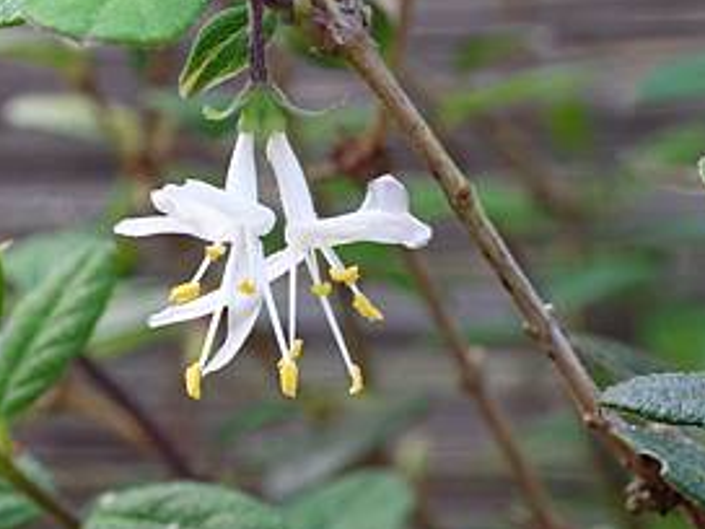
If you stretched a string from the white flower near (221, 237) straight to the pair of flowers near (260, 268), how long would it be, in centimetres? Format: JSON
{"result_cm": 0.5}
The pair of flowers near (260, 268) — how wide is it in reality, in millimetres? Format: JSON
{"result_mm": 21}
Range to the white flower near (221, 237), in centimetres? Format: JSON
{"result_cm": 18.4}
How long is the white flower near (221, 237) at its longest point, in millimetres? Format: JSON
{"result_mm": 18}
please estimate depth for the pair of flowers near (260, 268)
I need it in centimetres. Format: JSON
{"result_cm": 18.8}
